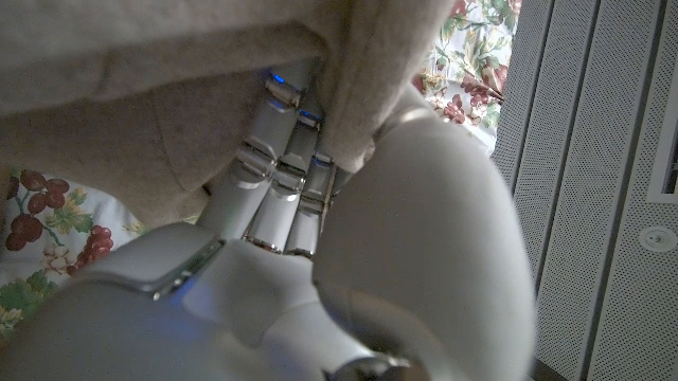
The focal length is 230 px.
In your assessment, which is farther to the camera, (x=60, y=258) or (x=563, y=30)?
(x=563, y=30)

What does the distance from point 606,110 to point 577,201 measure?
0.35 meters

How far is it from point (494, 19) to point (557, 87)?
932mm

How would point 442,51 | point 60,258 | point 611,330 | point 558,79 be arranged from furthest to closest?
point 558,79
point 611,330
point 442,51
point 60,258

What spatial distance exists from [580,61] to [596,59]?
6.4 centimetres

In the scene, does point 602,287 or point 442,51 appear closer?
point 442,51

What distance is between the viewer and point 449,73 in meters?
0.50

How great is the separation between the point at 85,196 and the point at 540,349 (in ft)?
4.97

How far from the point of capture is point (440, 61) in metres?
0.49

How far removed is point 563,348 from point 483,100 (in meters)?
0.99

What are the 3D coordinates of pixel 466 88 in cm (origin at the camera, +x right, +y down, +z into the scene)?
(29.5, -22.2, 52.4)

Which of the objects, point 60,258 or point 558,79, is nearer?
point 60,258

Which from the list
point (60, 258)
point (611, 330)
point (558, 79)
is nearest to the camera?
point (60, 258)

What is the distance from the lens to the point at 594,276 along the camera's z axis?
0.86 m

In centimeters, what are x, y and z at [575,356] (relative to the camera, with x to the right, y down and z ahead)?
(89.0, 54.6, 86.6)

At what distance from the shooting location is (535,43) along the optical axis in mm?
1258

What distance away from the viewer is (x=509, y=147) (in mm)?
1298

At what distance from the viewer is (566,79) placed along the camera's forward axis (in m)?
1.09

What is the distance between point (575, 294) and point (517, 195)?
46.3 cm

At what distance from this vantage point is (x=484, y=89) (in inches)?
21.02

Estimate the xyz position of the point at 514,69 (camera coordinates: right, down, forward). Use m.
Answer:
(1.033, -0.673, 1.348)

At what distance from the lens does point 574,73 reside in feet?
3.49

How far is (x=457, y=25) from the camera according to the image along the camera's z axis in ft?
1.68
